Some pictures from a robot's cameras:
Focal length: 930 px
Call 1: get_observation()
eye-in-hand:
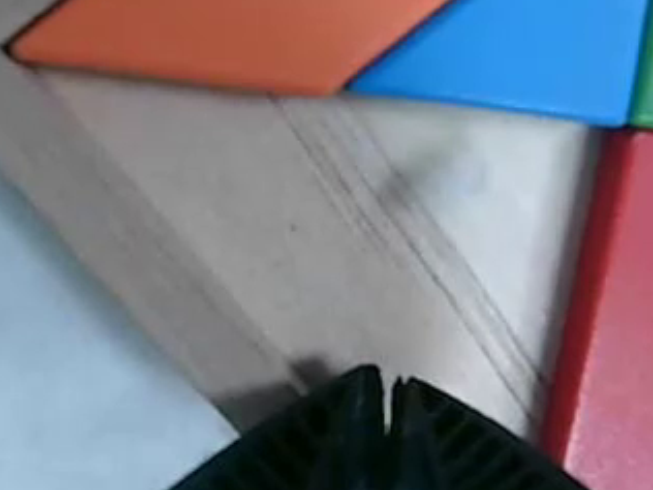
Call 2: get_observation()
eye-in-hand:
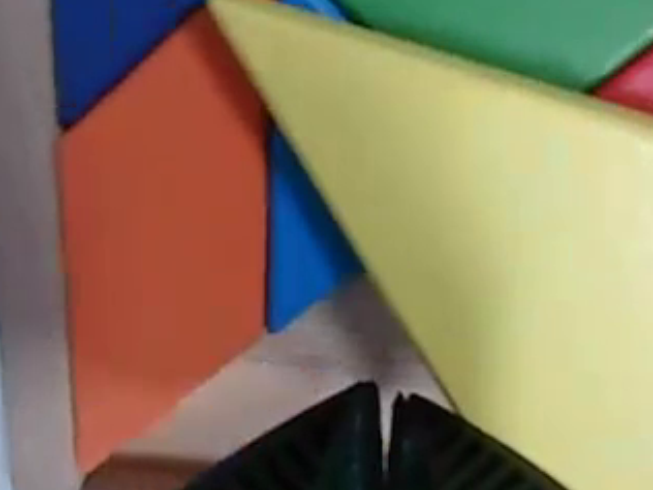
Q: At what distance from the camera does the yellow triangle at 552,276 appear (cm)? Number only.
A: 10.6
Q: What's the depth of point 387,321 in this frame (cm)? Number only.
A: 12.7
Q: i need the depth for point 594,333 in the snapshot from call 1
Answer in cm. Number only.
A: 12.3
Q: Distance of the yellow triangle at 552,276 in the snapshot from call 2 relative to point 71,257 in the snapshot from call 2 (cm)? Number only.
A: 6.1
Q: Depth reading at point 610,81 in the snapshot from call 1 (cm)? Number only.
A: 11.5
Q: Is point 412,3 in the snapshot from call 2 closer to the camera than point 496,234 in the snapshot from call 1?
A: yep
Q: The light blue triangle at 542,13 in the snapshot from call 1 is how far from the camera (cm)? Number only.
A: 11.3
